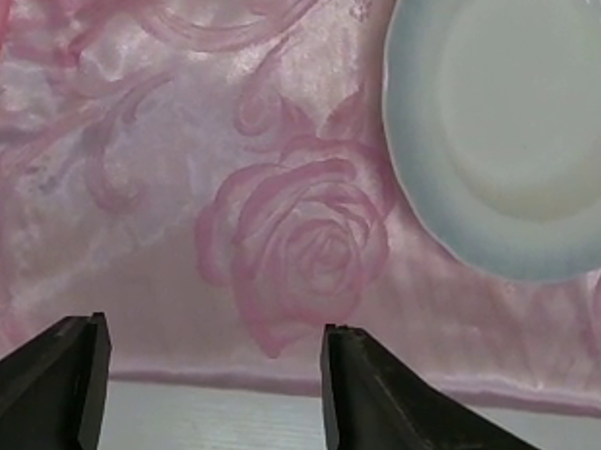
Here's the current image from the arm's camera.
Distance of the point at (237,427) from the lens? Give it in m.
The range from the camera to the point at (237,427) is 0.399 meters.

Identify whichever of the point at (28,12) and the point at (472,272) lies farther from the camera.
As for the point at (28,12) and the point at (472,272), the farther away is the point at (472,272).

How far is the point at (61,96) from me, looking through this camera? Give it in m.
Seen from the camera, the point at (61,96) lies at a depth of 0.331 meters.

What's the distance from my viewpoint to the point at (332,55)? Give it in m.
Measured from the camera, the point at (332,55) is 0.380 meters away.

Let me know whether the point at (8,150) is farther from the camera than 0.15 meters. (yes/no)
yes

Please estimate how far the point at (472,272) lies from the point at (235,138). Give it in m.
Between the point at (472,272) and the point at (235,138), the distance is 0.157 meters.

